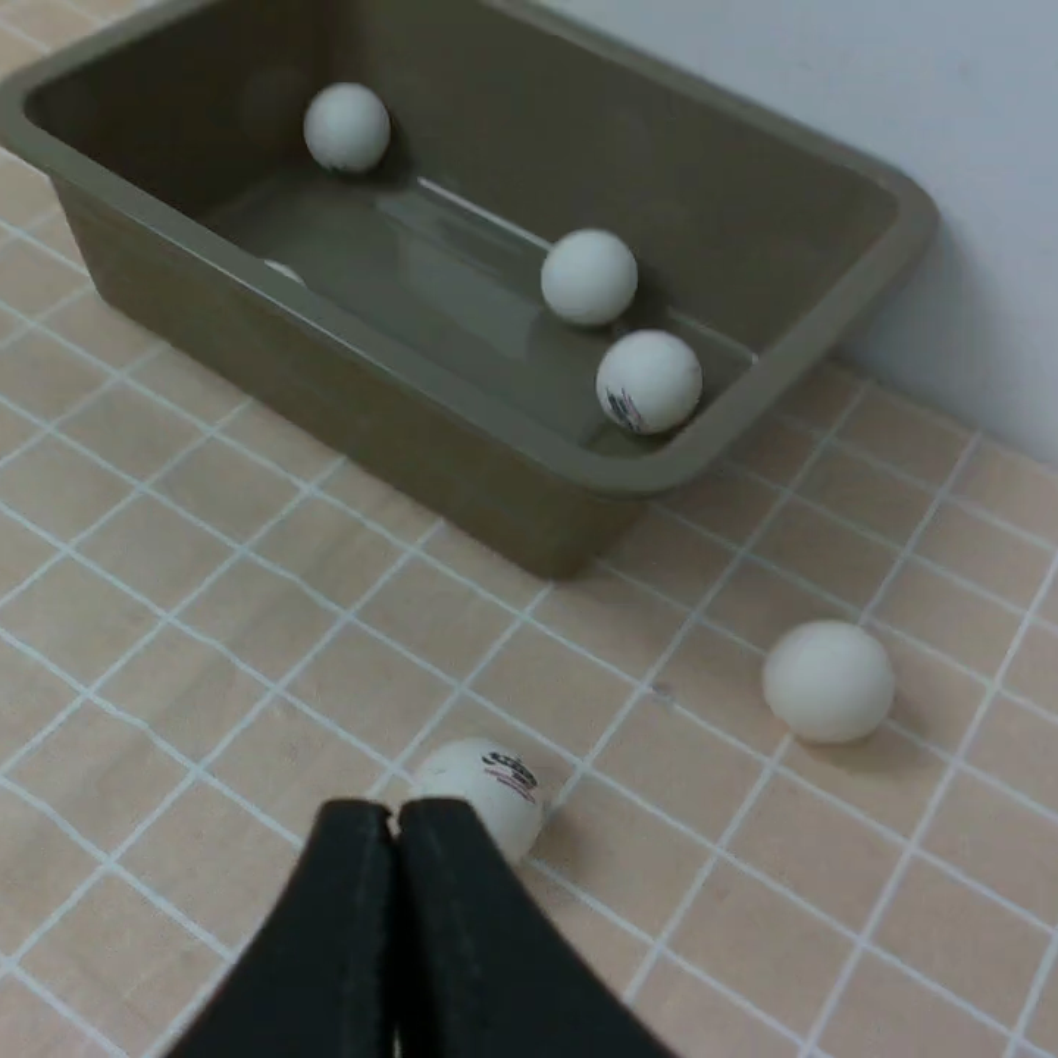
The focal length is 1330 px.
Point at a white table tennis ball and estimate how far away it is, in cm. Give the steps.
Location: (829, 685)
Edges: (828, 620), (828, 742)
Span in the image = 742 - 620 = 122 px
True span ~ 3.9 cm
Distance from the camera = focal length * true span / span in the image = 1330 * 3.9 / 122 = 42.5 cm
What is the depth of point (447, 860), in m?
0.10
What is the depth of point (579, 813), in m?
0.42
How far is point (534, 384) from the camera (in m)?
0.55
